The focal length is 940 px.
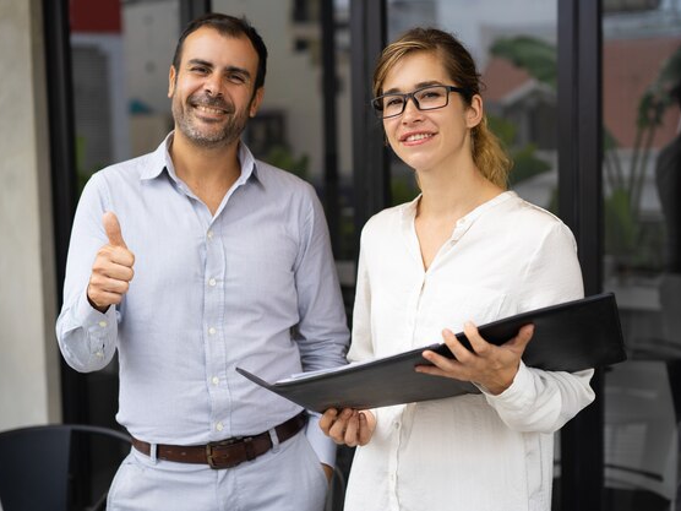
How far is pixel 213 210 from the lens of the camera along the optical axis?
222 cm

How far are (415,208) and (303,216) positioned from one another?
43cm

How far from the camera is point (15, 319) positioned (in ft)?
12.1

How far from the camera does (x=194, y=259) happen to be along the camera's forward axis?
7.04 ft

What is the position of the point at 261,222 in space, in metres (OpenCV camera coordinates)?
(-0.19, -0.08, 2.24)

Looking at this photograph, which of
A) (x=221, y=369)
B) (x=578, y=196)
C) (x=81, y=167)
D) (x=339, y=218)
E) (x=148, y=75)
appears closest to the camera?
(x=221, y=369)

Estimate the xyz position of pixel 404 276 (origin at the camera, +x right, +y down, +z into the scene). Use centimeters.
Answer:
(12, 4, 183)

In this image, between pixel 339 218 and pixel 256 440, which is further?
pixel 339 218

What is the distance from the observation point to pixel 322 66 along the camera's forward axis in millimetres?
7683

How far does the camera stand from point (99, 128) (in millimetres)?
6433

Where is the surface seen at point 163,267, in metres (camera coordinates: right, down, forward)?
(-0.40, 0.03, 2.13)

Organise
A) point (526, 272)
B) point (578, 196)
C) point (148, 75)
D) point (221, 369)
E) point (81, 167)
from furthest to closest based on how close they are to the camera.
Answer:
point (148, 75) > point (81, 167) > point (578, 196) > point (221, 369) > point (526, 272)

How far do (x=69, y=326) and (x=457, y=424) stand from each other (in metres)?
0.84

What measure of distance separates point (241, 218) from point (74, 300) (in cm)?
43

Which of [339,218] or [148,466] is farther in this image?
[339,218]

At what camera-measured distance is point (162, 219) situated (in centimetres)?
217

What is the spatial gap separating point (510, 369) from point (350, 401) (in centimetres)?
33

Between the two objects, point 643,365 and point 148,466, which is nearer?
point 148,466

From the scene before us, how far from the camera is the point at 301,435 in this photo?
229 centimetres

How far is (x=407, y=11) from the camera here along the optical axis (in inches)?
240

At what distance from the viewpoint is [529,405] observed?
1617mm

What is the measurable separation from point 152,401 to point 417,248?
2.44ft

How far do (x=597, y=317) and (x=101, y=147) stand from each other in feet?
17.3
